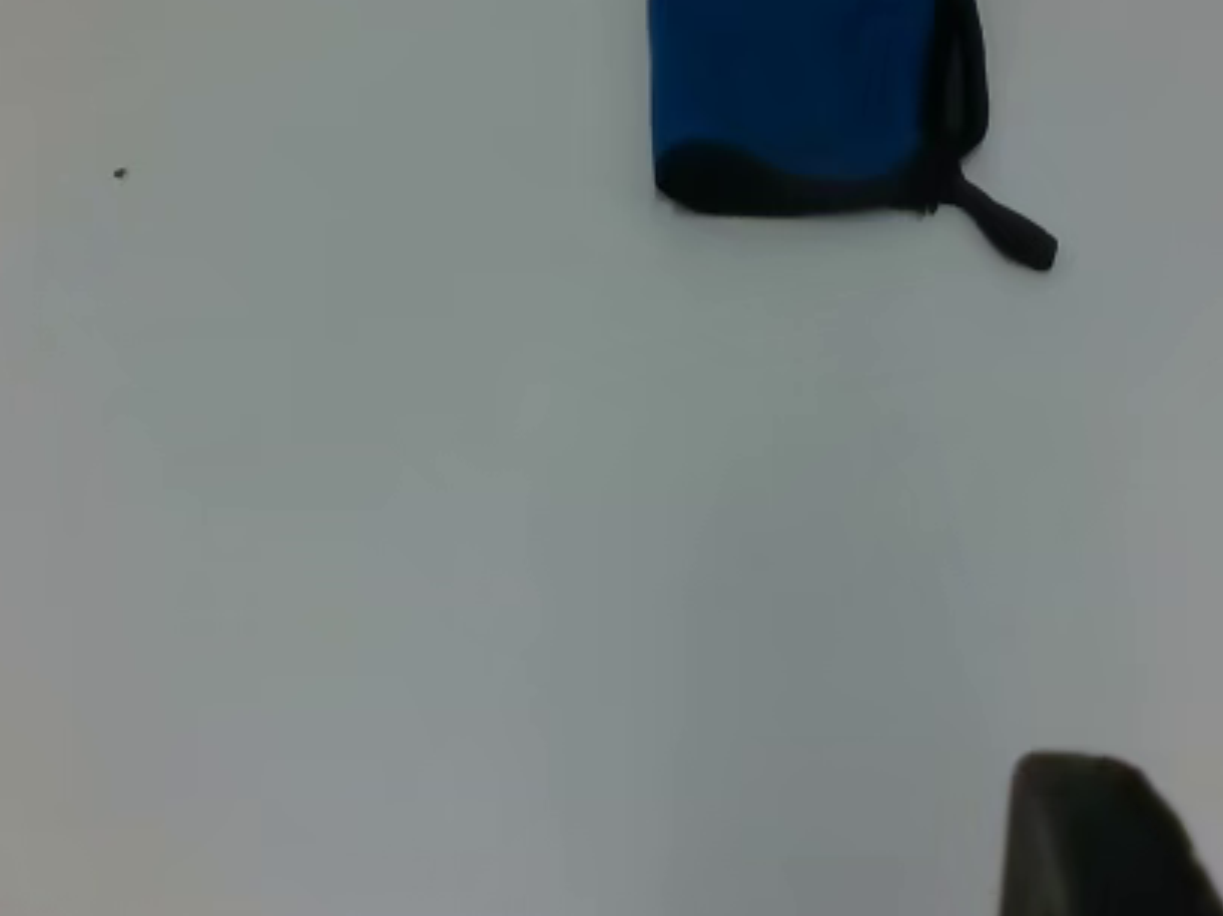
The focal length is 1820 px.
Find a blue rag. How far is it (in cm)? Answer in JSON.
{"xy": [806, 61], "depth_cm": 59.8}
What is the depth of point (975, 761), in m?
0.490
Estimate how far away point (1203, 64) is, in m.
0.619
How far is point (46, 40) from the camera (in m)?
0.618
